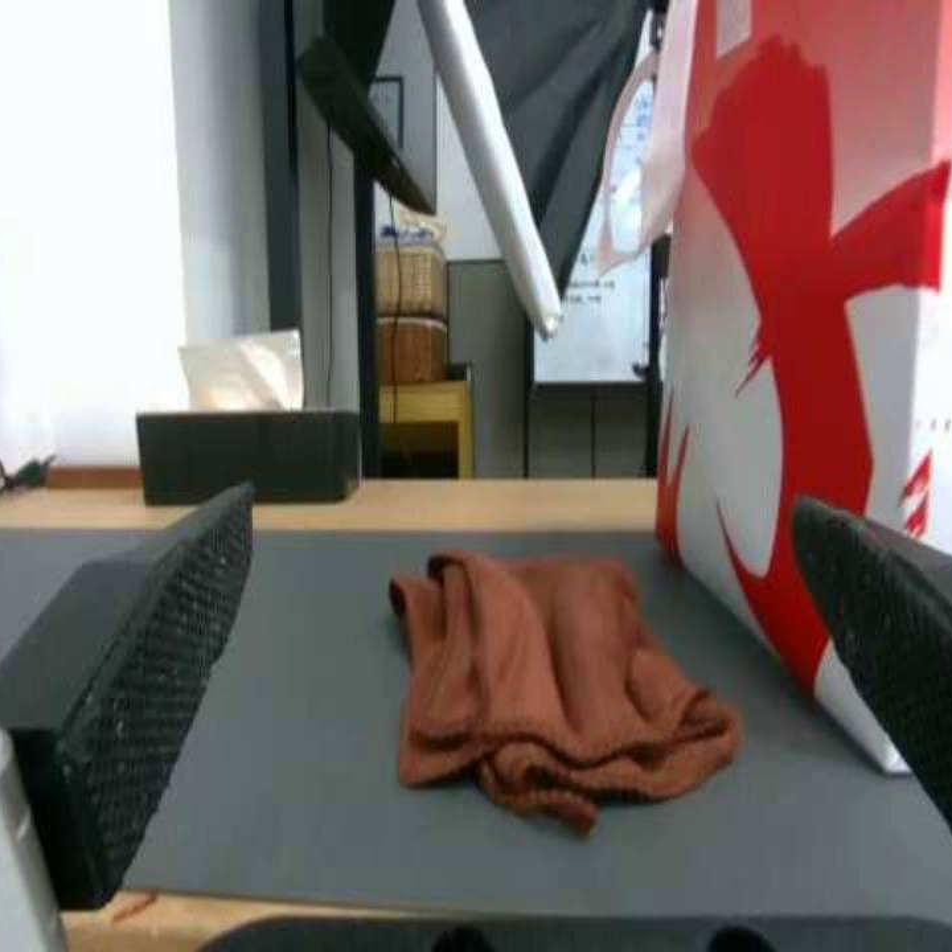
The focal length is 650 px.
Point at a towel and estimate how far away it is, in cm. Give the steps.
Location: (549, 692)
Endpoints: (409, 684), (725, 703)
Size in pixels = sqrt((725 - 409)^2 + (703 - 684)^2) = 317 px
Real size: about 13.3 cm
Distance = focal length * real size / size in pixels = 650 * 13.3 / 317 = 27.3 cm
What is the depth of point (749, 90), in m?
0.299
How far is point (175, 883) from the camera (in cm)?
19.8
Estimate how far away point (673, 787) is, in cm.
23.1
